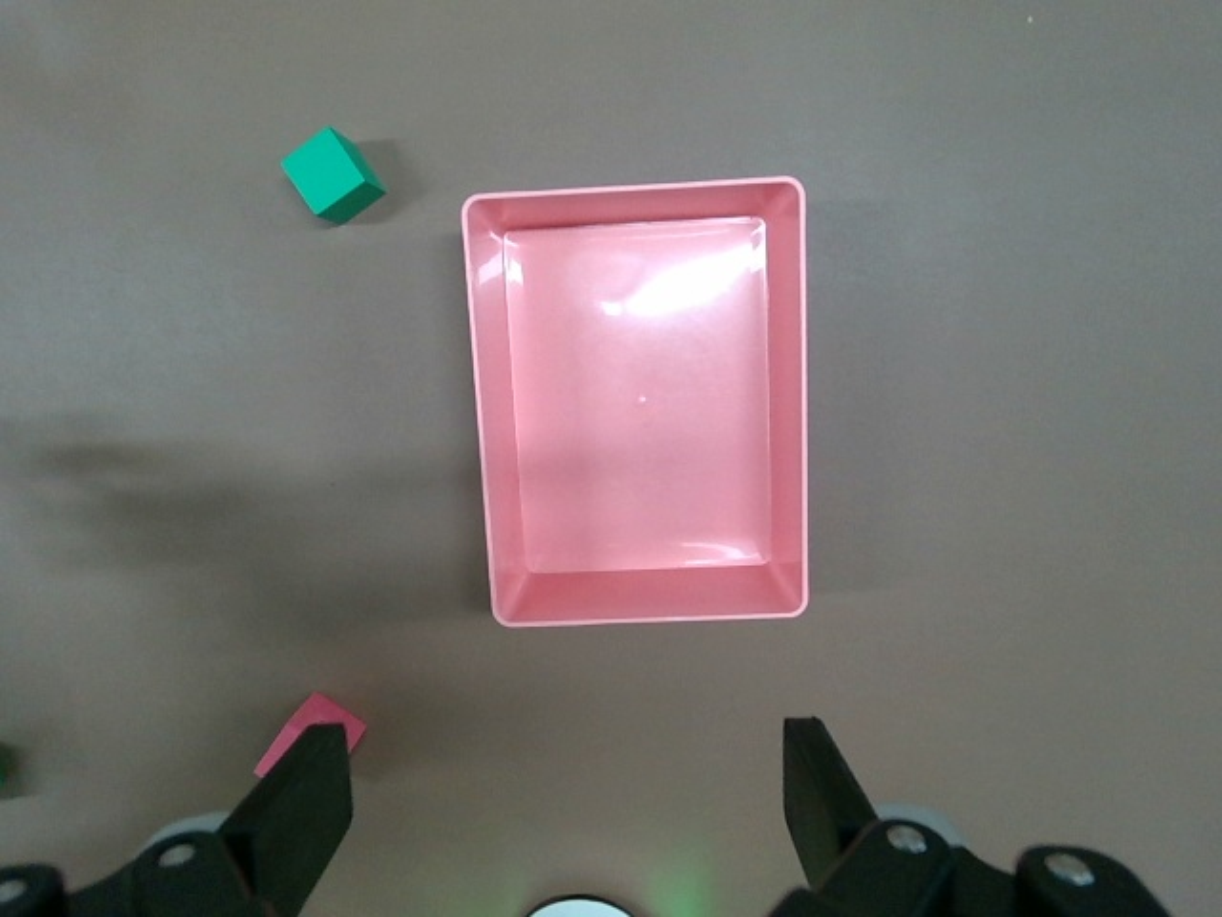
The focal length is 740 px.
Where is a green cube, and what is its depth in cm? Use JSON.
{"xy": [329, 170], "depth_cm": 56.6}
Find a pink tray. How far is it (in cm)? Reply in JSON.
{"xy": [638, 314], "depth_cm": 62.3}
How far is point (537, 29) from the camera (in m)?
0.59
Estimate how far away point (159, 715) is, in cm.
70.5
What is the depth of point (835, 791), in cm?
11.9
